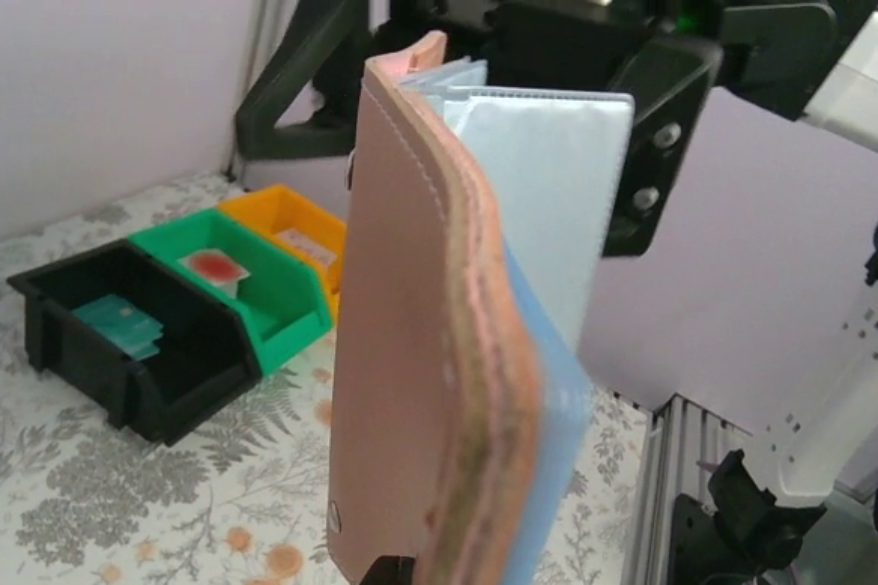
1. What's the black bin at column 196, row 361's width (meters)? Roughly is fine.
0.13m
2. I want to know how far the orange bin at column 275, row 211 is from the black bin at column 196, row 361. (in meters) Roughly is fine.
0.26m
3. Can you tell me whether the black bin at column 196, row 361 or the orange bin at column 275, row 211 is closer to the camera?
the black bin
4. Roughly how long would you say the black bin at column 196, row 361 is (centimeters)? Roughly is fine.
19cm
